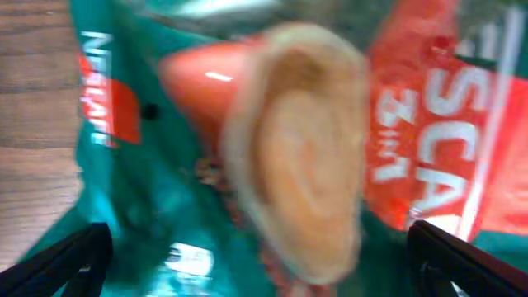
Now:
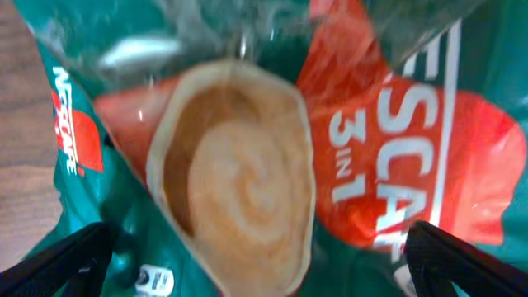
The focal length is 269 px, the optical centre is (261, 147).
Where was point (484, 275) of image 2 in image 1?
on the gripper
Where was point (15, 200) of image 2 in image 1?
[56, 184]
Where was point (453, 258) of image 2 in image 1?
on the gripper
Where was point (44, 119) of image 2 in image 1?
hidden
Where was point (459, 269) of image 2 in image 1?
on the gripper
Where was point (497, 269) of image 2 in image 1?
on the gripper
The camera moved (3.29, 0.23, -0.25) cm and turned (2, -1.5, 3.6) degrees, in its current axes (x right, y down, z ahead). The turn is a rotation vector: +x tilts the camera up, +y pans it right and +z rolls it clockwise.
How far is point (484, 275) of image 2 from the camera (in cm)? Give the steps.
Match in image 1: it moves with the camera, so can't triangulate
Depth ≈ 6.2 cm
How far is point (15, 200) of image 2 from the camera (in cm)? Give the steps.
Match in image 1: (56, 184)
Lens distortion: small
Without the rotation = (56, 184) rotated by (-2, 1.5, -3.6) degrees = (69, 205)
Disparity in x = 69 − 15 = 54 px
Pixels from centre = 69 − 261 = -192 px
Depth = (focal length × move right − pixels from centre × move ahead) / disparity = (269 × 3.29 − (-192) × (-0.25)) / 54 = (885.01 − 48) / 54 = 837.01 / 54 = 15.5 cm
